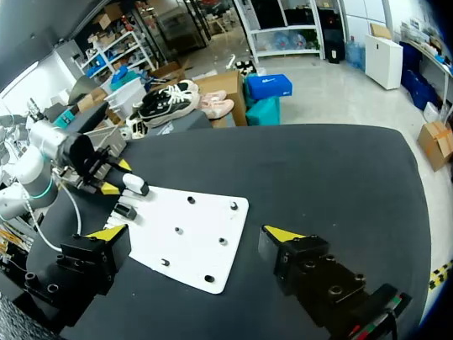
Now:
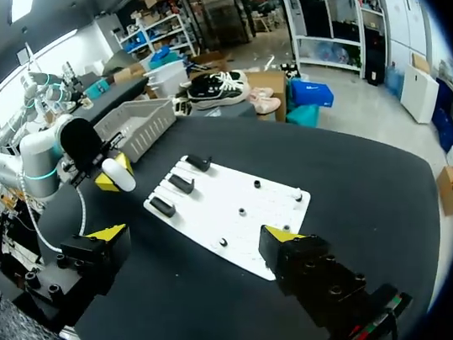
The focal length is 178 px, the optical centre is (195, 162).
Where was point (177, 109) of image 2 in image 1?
[135, 130]
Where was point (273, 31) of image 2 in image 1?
[230, 31]
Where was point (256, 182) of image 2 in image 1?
[189, 198]
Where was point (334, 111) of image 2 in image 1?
[296, 98]
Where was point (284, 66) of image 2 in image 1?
[239, 65]
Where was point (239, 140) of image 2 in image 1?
[178, 157]
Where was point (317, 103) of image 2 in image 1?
[276, 95]
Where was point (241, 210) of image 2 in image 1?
[177, 229]
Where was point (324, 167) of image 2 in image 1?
[266, 168]
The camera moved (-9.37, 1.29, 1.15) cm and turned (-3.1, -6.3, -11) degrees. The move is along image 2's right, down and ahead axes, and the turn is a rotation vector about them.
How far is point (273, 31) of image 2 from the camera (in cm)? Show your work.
Same point in image 1: (230, 31)
Lens distortion: too large to triangulate
Estimated depth ≈ 409.7 cm
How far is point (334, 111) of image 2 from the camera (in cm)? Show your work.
Same point in image 1: (296, 98)
Lens distortion: too large to triangulate
Estimated depth ≈ 137.3 cm
